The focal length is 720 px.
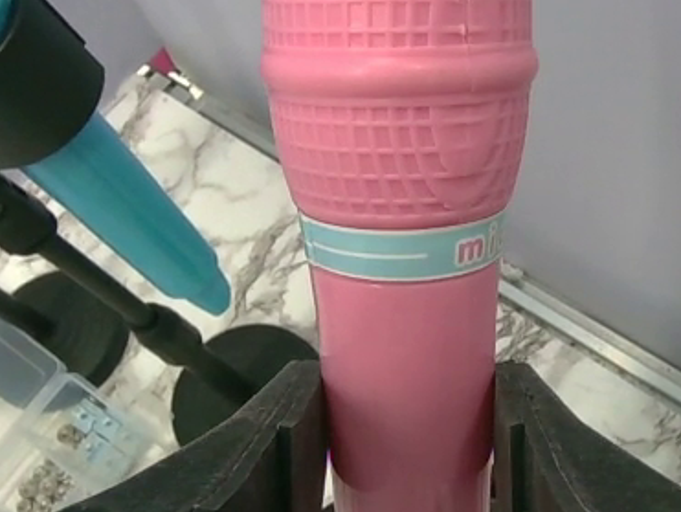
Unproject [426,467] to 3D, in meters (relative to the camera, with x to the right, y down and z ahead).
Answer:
(0.015, 0.036, 0.122)

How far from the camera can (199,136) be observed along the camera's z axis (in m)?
0.635

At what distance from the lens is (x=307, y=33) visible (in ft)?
0.323

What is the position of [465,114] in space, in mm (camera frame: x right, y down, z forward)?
(17, -19, 97)

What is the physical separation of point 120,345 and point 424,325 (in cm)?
47.5

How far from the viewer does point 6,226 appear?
11.15 inches

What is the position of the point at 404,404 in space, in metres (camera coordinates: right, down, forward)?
(0.011, 0.024, 0.117)

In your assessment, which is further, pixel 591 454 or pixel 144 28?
pixel 144 28

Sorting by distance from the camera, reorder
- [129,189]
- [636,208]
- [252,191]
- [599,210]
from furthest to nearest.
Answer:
[252,191] > [599,210] > [636,208] > [129,189]

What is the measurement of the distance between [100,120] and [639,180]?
254 millimetres

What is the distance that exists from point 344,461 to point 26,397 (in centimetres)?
47.7

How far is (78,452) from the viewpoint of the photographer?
0.514 m

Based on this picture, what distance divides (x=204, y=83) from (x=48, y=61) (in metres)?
0.462

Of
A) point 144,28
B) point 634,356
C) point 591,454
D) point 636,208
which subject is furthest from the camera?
point 144,28

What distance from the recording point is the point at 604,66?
31.2 centimetres

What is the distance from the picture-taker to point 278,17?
0.102 m

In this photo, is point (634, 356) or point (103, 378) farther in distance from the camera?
point (103, 378)

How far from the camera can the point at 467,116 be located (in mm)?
98

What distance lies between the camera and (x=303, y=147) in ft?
0.347

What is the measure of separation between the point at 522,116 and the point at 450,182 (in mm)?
15

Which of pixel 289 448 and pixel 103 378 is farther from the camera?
pixel 103 378

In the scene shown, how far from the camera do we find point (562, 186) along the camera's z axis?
1.353ft
